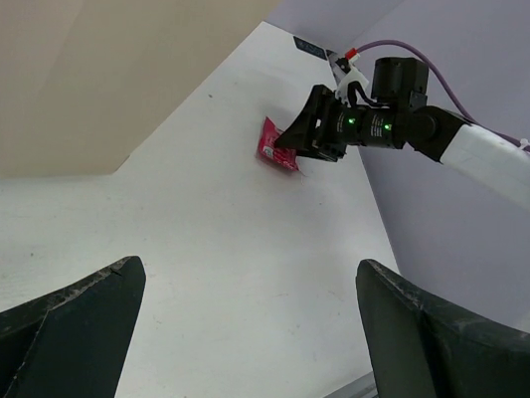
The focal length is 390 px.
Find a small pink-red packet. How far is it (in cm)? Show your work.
Position in the image: (281, 156)
Opposite edges: (261, 133), (297, 170)
Span in the image = √((297 - 261)² + (170 - 133)²) = 52 px
Real span ≈ 8.8 cm
Depth = focal length · real span / span in the image = 390 · 8.8 / 52 = 66.0 cm
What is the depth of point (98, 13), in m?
0.232
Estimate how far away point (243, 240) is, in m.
0.561
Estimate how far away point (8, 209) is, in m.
0.378
